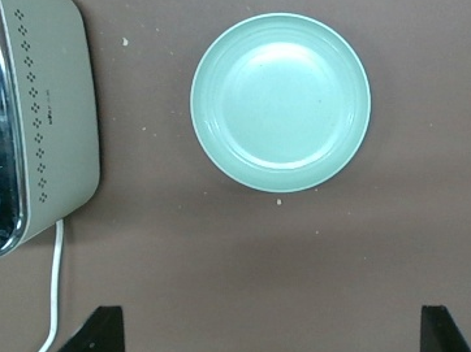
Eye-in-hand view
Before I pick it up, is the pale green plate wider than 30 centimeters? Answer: no
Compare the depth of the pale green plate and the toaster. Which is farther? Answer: the pale green plate
